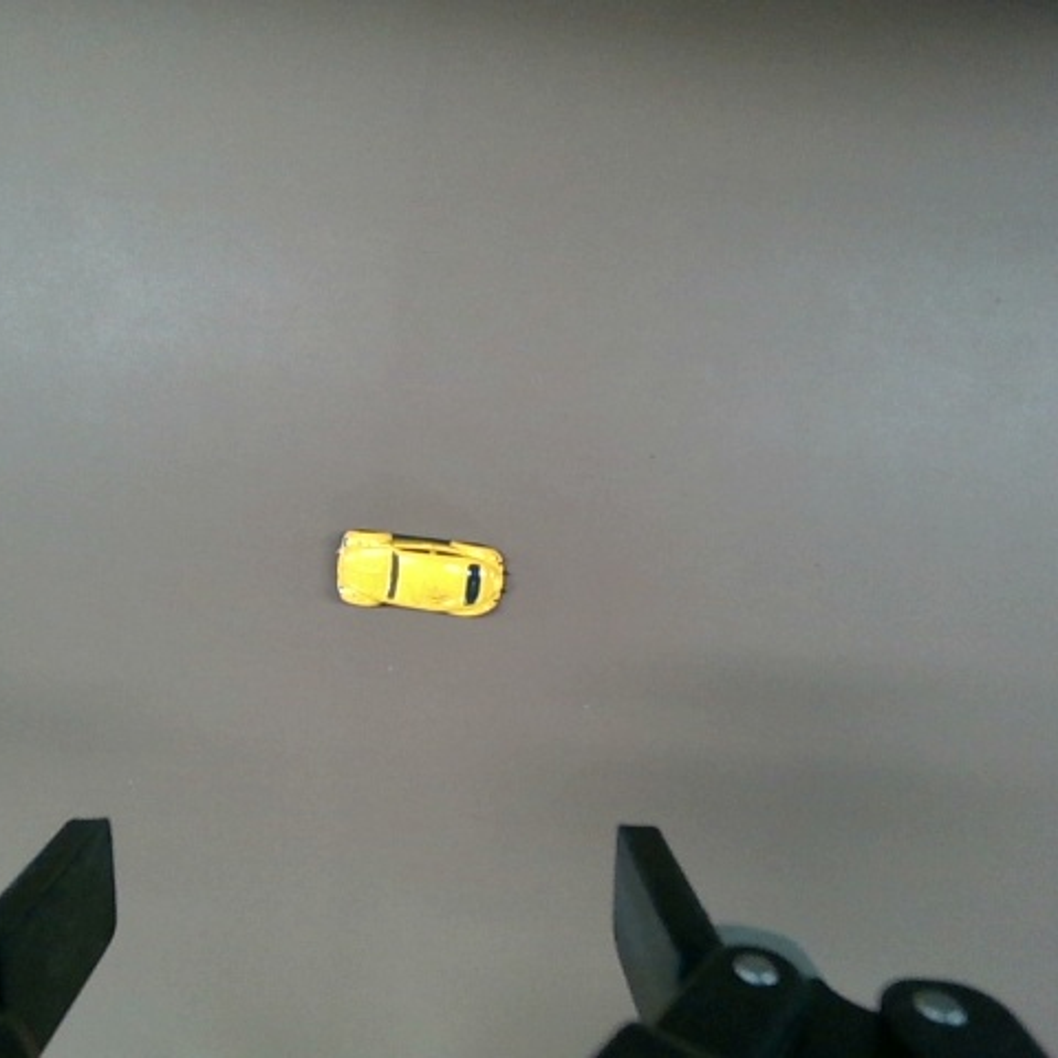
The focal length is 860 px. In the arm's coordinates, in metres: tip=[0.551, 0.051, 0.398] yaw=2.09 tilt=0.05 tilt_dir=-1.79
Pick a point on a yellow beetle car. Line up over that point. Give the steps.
Yellow beetle car: at (455, 578)
Going straight down, the gripper lands at: (428, 581)
Error right in the image ≈ 0.017 m
Error up in the image ≈ 0.002 m
Image right, in the arm's axes = (cos(yaw), sin(yaw)) = (cos(2.09), sin(2.09)) = (-0.496, 0.868)
Image up, in the arm's axes = (-sin(yaw), cos(yaw)) = (-0.868, -0.496)
Move = error right * image right + error up * image up = 0.017 * (-0.496, 0.868) + 0.002 * (-0.868, -0.496) = (-0.010, 0.014) m
Goal = tip + move = (0.551, 0.051) + (-0.010, 0.014) = (0.541, 0.065) m
Distance to move = sqrt((-0.010)^2 + 0.014^2) = 0.017 m
Lined up to begin with (within 0.02 m)? 0.017 < 0.02, so yes
